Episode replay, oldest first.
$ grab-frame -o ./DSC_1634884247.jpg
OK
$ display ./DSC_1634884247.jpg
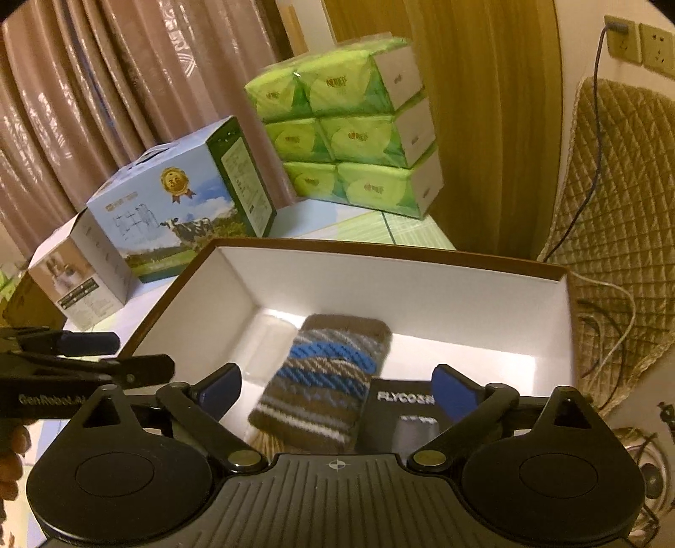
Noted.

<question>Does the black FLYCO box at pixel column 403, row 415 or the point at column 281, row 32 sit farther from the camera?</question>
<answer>point at column 281, row 32</answer>
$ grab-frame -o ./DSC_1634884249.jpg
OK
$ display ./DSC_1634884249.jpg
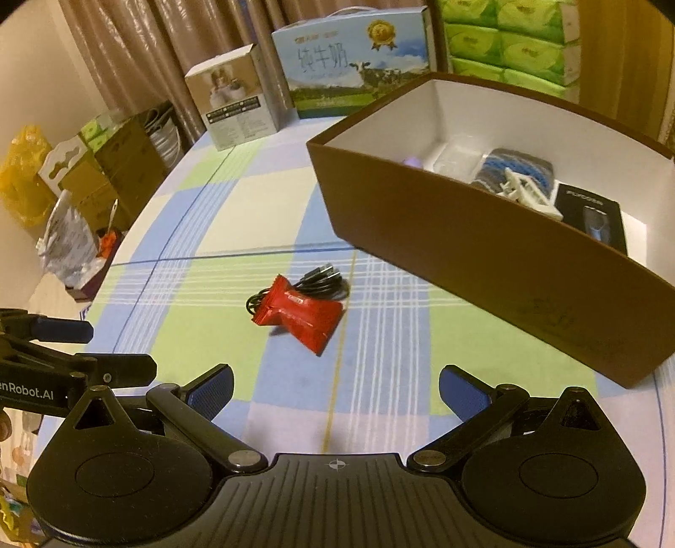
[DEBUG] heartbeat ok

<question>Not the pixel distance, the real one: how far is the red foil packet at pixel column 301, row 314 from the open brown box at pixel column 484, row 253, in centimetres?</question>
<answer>15.3</answer>
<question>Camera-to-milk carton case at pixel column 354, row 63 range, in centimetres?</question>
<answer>43.9</answer>
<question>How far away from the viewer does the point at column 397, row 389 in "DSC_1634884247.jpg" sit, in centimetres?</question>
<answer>22.9</answer>
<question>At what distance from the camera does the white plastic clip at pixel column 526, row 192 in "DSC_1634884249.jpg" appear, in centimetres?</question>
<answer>24.8</answer>
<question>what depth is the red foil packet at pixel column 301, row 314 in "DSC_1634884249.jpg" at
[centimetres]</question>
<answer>26.2</answer>
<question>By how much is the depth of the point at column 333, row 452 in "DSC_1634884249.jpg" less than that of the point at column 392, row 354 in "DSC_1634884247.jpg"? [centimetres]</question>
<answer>9.1</answer>
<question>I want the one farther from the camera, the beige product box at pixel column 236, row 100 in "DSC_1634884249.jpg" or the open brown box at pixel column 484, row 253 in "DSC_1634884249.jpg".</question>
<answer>beige product box</answer>
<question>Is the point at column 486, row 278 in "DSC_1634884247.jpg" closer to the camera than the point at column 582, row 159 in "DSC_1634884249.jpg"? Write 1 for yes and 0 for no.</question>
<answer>1</answer>
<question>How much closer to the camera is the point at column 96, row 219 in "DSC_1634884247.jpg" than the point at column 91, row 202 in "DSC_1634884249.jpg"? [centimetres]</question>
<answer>48.9</answer>
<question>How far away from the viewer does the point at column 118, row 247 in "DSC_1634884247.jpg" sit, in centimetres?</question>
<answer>46.1</answer>
